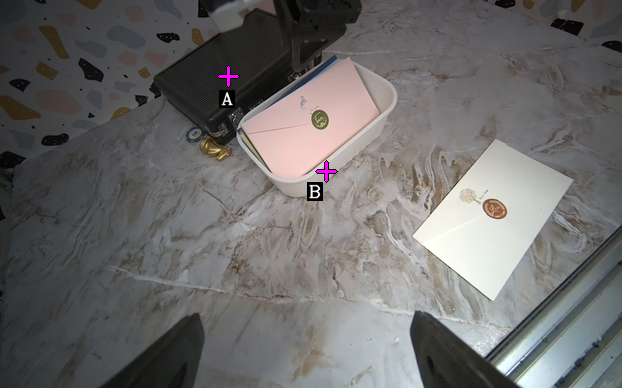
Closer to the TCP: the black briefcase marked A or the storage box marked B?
The storage box.
